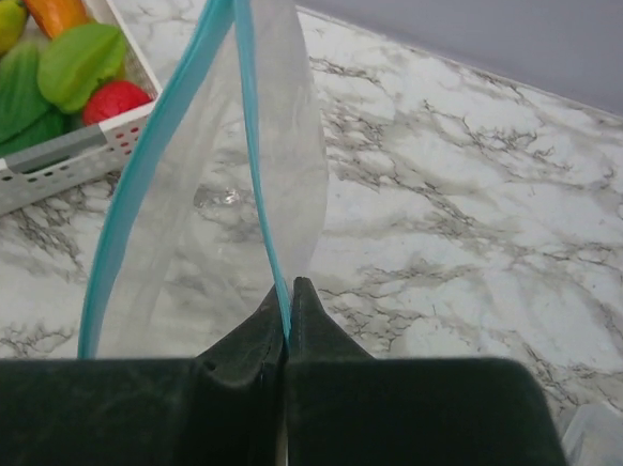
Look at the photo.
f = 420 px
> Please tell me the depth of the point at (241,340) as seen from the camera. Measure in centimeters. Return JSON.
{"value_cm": 9.2}
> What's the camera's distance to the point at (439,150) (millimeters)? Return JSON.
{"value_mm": 500}
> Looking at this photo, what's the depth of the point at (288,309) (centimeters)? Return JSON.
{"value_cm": 11.2}
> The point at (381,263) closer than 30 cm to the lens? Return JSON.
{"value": false}
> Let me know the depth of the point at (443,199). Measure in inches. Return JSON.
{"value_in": 18.7}
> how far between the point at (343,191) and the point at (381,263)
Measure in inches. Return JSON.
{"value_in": 3.6}
